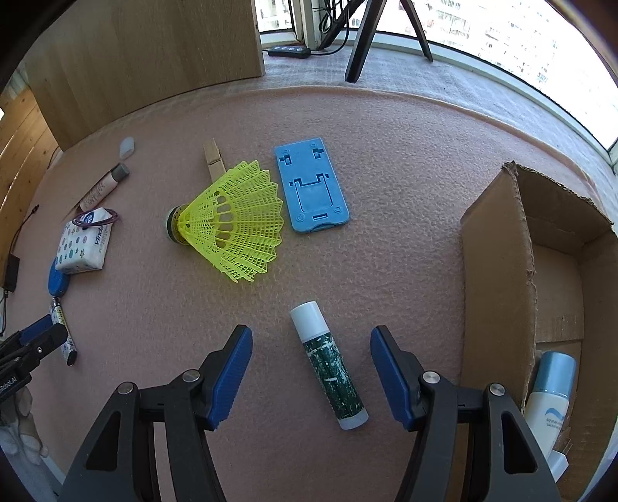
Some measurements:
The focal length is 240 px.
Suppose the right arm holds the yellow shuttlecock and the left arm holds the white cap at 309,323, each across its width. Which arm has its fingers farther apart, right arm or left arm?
right arm

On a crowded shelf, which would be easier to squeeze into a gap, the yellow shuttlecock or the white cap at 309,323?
the white cap

